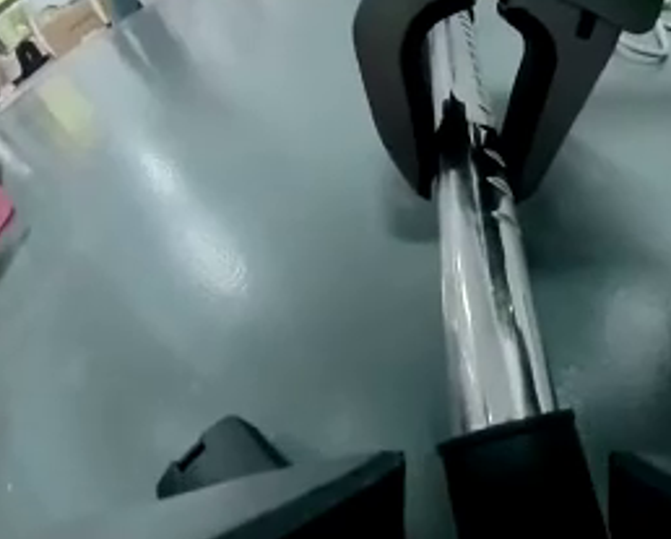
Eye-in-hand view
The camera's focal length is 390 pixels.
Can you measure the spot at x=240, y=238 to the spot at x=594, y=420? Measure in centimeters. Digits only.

23.0

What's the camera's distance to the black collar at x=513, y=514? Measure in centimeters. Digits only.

7.2

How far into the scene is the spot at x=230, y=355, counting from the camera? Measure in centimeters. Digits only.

21.7

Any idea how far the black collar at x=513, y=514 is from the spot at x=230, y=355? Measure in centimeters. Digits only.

17.1

